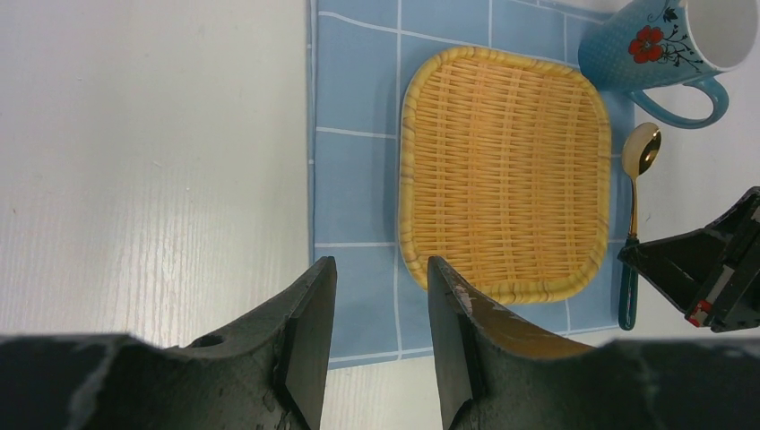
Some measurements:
Prompt: Should a planner that only sees the right half of the picture be able to grasp the blue ceramic mug? Answer in JSON.
Response: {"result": "yes"}

Prompt: Would the blue ceramic mug survive a crop that discards the right half of the image? Answer in JSON.
Response: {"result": "no"}

